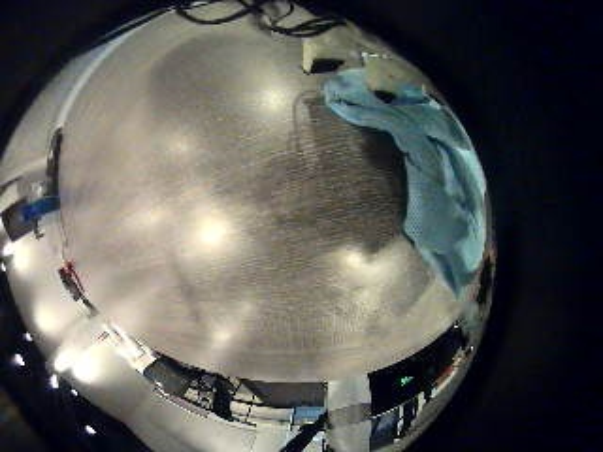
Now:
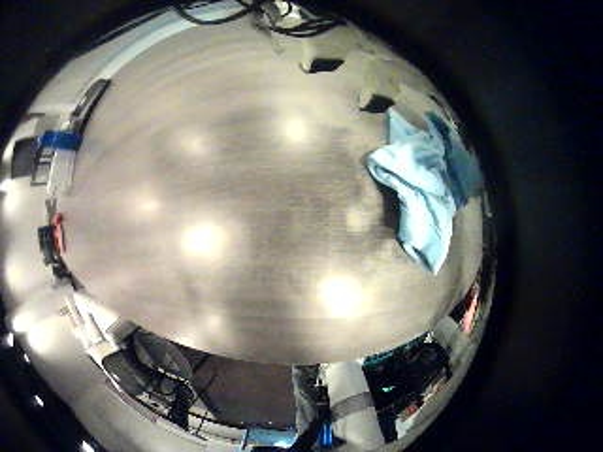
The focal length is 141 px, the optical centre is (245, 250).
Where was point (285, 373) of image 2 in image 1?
hidden
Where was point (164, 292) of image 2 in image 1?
[148, 326]
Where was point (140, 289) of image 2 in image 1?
[135, 322]
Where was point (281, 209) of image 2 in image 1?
[179, 259]
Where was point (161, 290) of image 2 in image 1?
[145, 325]
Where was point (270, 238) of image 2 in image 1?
[184, 289]
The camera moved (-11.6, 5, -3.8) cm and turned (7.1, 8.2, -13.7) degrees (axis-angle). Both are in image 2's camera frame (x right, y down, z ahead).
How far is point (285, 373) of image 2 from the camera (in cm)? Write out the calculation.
Match in image 1: hidden, so can't triangulate
Estimated depth ≈ 115.8 cm
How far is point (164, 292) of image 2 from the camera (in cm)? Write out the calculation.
Match in image 1: (148, 326)
Lens distortion: too large to triangulate
Estimated depth ≈ 20.7 cm
